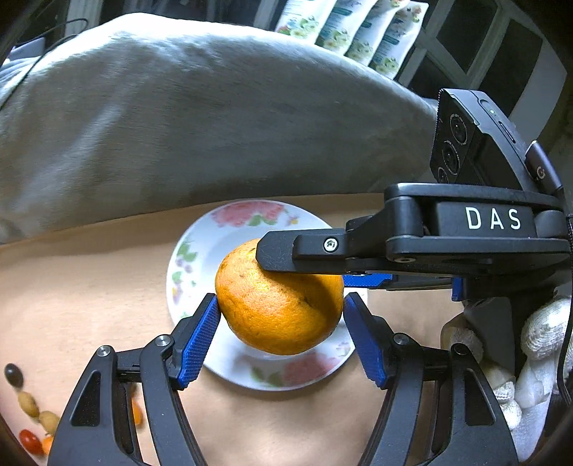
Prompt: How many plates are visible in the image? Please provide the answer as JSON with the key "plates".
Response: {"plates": 1}

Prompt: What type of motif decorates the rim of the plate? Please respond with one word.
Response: Floral

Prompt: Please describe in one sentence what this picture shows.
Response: A black robotic gripper with blue pads holds an orange fruit above a decorated white plate on a light brown table, with a large grey covered object behind it.

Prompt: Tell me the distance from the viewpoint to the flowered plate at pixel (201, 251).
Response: Roughly 18.5 centimeters.

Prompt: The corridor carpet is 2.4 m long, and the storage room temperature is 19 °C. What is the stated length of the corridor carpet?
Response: The corridor carpet is 2.4 m long.

